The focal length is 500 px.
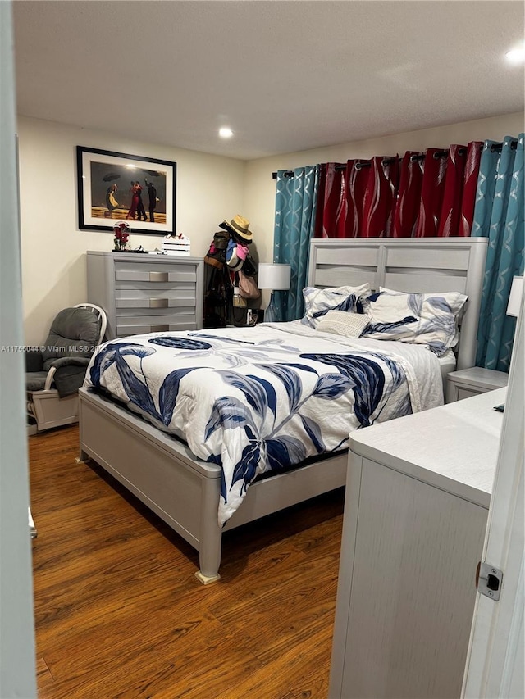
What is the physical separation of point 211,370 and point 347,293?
194 centimetres

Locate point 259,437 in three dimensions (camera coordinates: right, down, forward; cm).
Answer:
(-1, 39, 221)

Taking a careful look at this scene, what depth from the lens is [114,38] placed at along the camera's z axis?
251cm

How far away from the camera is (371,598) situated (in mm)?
1275

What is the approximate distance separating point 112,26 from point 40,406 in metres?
2.51

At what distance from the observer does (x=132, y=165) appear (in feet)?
15.3

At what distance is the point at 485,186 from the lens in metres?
3.50

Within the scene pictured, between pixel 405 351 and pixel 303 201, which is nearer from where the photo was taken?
pixel 405 351

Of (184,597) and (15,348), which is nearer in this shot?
(15,348)

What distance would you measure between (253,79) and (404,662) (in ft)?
9.74

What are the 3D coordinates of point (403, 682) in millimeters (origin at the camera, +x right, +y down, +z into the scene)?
(339, 803, 1215)

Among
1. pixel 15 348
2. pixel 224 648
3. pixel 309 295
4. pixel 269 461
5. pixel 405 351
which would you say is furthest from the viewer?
pixel 309 295

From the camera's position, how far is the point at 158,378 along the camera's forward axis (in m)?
2.49

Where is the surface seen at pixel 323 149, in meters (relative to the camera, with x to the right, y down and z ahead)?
(0.57, -1.87, 4.70)

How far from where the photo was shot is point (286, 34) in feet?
7.82

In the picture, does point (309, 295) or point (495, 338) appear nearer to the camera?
point (495, 338)

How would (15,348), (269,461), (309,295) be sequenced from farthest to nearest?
(309,295), (269,461), (15,348)

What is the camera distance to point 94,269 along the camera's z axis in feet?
14.3

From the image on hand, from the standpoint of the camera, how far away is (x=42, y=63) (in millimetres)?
2879

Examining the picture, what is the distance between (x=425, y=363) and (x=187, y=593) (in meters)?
1.92

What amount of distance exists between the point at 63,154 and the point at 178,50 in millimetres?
2081

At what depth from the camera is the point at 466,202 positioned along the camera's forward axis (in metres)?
3.62

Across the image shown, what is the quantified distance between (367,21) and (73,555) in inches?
108
